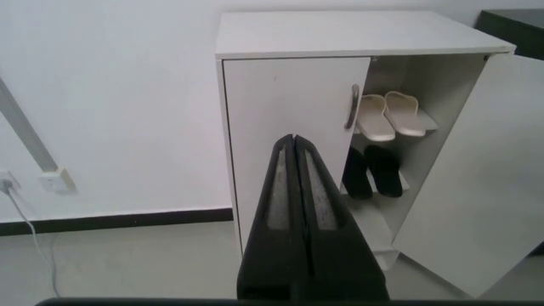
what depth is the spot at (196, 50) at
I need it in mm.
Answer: 736
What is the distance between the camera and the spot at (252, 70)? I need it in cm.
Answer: 47.1
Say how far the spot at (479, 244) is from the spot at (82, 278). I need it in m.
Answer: 1.283
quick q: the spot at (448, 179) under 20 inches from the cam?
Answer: No
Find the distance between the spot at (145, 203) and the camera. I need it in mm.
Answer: 1073
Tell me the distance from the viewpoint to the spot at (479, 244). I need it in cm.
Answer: 73.9
